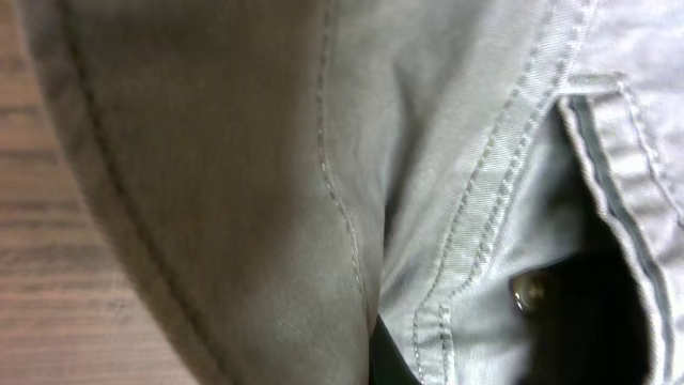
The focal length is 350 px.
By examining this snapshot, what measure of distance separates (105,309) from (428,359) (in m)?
0.098

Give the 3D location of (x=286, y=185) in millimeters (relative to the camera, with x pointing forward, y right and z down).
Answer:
(83, -14, -2)

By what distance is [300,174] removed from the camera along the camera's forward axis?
84mm

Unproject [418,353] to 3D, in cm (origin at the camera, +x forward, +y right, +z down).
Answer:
(11.5, 2.5, 5.3)

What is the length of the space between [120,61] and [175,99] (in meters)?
0.012

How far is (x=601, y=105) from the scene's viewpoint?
0.348 ft

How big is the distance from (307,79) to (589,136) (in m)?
0.091

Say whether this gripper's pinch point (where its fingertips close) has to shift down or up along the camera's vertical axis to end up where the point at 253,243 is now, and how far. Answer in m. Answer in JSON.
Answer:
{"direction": "up", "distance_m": 0.022}

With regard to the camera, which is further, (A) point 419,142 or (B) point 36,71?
(A) point 419,142

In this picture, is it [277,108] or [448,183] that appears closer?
[277,108]

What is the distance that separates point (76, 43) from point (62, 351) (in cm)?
7.8

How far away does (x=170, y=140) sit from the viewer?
74 mm

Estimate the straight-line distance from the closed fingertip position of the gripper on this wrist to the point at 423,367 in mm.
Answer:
43

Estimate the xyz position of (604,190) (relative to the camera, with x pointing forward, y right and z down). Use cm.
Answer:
(11.6, 8.8, -0.1)

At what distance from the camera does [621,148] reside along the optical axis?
113 mm

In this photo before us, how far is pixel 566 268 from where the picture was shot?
12.4 cm

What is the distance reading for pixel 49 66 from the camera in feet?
0.219

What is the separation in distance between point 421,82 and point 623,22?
6.2cm

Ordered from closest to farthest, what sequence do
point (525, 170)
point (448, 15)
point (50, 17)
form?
point (50, 17), point (448, 15), point (525, 170)

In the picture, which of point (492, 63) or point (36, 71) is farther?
point (492, 63)

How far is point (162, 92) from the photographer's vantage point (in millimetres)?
71

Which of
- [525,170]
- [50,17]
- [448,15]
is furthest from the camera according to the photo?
[525,170]

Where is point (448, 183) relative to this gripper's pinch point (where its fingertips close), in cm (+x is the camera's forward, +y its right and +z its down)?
(0.9, 3.2, -3.7)

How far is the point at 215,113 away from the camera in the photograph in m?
0.075

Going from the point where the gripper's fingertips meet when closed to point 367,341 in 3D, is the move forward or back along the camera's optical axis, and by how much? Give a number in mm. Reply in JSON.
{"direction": "back", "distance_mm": 27}

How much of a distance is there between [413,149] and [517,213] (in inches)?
1.67

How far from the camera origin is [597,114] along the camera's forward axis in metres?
0.107
